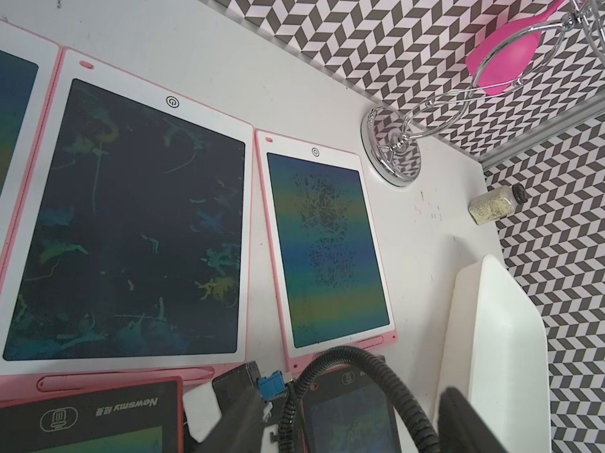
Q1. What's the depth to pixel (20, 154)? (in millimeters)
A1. Depth: 296 mm.

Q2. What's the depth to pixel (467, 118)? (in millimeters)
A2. Depth: 746 mm.

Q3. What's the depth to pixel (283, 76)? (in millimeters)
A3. Depth: 515 mm.

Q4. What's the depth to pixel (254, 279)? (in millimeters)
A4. Depth: 387 mm.

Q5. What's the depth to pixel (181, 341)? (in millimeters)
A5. Depth: 324 mm.

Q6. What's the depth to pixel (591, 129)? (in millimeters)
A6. Depth: 721 mm.

